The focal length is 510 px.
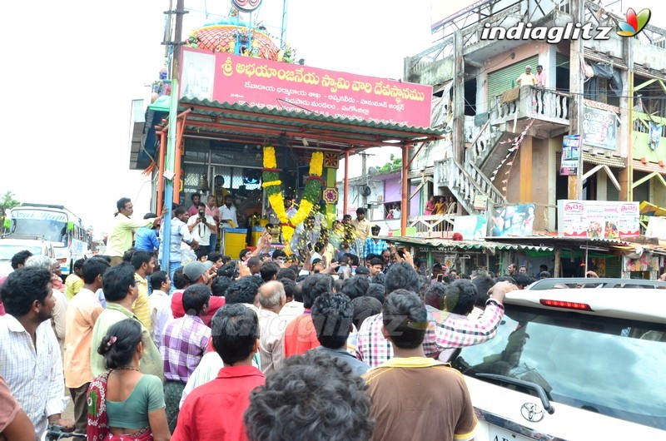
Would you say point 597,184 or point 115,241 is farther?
point 597,184

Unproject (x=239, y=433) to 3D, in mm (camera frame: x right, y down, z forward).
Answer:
(-405, 920, 2221)

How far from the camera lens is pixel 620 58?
19250mm

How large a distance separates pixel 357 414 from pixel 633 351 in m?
1.86

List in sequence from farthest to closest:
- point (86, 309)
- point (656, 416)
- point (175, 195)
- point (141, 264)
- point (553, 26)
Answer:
1. point (553, 26)
2. point (175, 195)
3. point (141, 264)
4. point (86, 309)
5. point (656, 416)

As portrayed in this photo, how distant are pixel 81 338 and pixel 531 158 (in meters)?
17.8

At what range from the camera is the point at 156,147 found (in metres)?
14.2

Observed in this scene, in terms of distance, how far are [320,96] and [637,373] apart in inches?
388

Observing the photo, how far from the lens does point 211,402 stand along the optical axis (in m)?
2.24

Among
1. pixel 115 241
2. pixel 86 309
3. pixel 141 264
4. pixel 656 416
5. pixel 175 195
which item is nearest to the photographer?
pixel 656 416

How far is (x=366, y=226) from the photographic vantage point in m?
12.2

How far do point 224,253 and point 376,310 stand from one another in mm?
9329

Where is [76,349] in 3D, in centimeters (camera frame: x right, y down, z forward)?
(-202, 102, 403)

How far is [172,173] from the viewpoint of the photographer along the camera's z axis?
7934 millimetres

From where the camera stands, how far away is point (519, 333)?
3.01 metres

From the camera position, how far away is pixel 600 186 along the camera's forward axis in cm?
1980

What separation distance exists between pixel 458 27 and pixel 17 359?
21325 mm

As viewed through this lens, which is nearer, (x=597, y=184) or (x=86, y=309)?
(x=86, y=309)

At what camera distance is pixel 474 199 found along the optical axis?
18.6 metres

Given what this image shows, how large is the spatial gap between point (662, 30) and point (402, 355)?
24343 mm

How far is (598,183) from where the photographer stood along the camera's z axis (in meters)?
19.8

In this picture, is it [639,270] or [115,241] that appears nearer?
[115,241]

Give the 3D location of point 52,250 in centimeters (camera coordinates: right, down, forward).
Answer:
(-980, 103, 1795)
